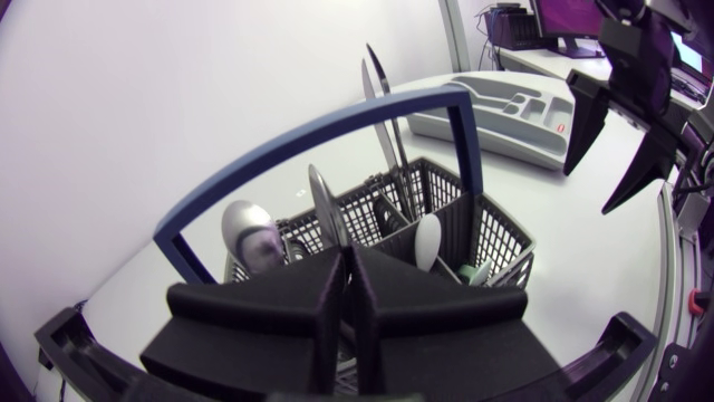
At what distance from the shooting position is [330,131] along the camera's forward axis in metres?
0.115

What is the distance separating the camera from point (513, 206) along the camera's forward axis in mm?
295

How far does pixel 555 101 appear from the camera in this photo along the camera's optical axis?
421mm

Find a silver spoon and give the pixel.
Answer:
(248, 232)

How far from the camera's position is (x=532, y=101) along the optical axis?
1.402ft

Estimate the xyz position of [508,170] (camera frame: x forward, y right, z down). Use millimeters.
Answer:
(352, 263, -19)

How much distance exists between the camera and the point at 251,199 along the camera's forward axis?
0.527 m

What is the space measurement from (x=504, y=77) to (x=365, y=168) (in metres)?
0.620

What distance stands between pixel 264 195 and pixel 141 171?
35.2 centimetres

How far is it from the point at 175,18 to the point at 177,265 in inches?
25.20

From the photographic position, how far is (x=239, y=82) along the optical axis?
601mm

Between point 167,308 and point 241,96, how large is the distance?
0.545 m

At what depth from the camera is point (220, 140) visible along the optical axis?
2.017 ft

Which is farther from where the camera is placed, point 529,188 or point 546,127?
point 546,127

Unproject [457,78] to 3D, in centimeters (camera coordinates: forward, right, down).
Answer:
(61.9, 31.2, -29.0)

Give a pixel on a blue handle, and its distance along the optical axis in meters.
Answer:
[334, 127], 0.115 meters

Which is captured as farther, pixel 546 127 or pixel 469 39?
pixel 469 39

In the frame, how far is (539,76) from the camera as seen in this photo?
623 mm

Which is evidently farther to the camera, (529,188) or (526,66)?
(526,66)
